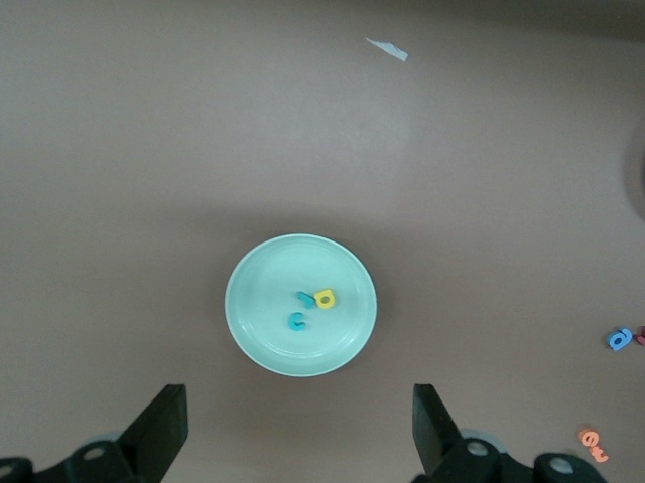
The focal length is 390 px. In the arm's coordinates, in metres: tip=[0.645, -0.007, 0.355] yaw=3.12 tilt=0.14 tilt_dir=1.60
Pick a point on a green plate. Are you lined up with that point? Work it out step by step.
Green plate: at (285, 266)
Where the gripper would land: (315, 231)
Error right in the picture ≈ -0.041 m
Error up in the picture ≈ -0.045 m
Picture right, in the arm's axes = (cos(yaw), sin(yaw)) = (cos(3.12), sin(3.12)) = (-1.000, 0.022)
Picture up, in the arm's axes = (-sin(yaw), cos(yaw)) = (-0.022, -1.000)
Move = error right × picture right + error up × picture up = -0.041 × (-1.000, 0.022) + (-0.045) × (-0.022, -1.000) = (0.042, 0.044) m
New position = tip + move = (0.645, -0.007) + (0.042, 0.044) = (0.687, 0.037) m
Distance to move = √(0.042² + 0.044²) = 0.061 m
Lined up (within 0.02 m)? 0.061 ≥ 0.02, so no
